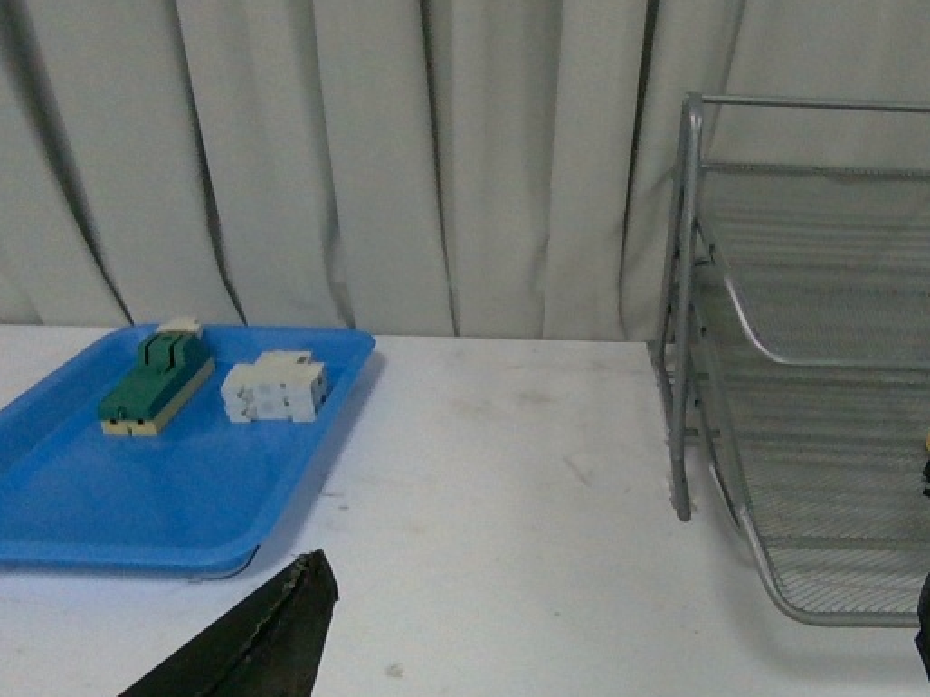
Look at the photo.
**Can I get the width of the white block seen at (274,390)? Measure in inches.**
Approximately 3.4 inches.

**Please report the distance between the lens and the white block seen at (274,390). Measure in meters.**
Approximately 0.597 meters.

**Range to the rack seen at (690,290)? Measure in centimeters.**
Approximately 51.2 centimeters.

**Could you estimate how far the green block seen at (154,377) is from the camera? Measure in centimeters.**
Approximately 62.1 centimeters.

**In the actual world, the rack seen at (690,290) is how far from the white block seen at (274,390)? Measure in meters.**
Approximately 0.345 meters.

